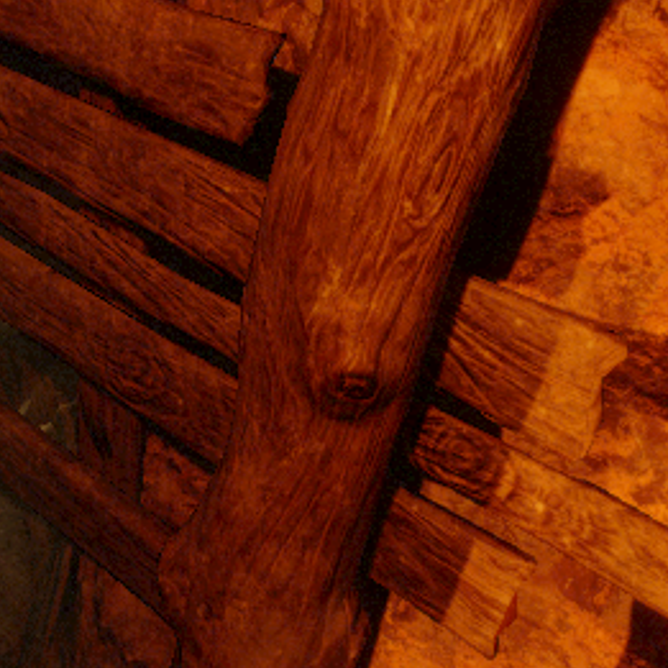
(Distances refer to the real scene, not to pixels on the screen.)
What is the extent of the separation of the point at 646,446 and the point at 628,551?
492 millimetres

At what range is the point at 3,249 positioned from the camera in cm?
227

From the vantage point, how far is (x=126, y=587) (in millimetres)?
2348

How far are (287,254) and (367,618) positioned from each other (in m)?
0.86

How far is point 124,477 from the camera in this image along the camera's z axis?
2.35m

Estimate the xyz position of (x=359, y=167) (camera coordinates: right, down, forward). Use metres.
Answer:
(0.04, -0.26, 1.26)

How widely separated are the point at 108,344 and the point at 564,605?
1332 millimetres

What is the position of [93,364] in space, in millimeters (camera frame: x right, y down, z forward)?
(-651, 74, 2178)

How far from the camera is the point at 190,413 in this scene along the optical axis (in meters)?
2.03

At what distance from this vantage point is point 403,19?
115 cm

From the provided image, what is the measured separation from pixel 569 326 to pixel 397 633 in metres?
1.17

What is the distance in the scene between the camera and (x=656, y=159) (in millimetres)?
1645

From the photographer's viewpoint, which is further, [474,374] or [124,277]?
[124,277]

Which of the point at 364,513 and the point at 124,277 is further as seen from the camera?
the point at 124,277

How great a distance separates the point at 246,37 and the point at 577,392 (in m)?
0.94

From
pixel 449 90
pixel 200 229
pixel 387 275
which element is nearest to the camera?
pixel 449 90

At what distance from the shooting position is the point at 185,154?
1815 millimetres

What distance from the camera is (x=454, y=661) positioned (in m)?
2.28

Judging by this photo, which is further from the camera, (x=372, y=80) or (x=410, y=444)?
(x=410, y=444)

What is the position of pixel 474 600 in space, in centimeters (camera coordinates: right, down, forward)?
(28, 53, 173)

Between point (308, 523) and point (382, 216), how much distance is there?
634 millimetres

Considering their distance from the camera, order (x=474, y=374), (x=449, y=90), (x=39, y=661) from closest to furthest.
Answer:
(x=449, y=90) < (x=474, y=374) < (x=39, y=661)

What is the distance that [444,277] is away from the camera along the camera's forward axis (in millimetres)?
1373
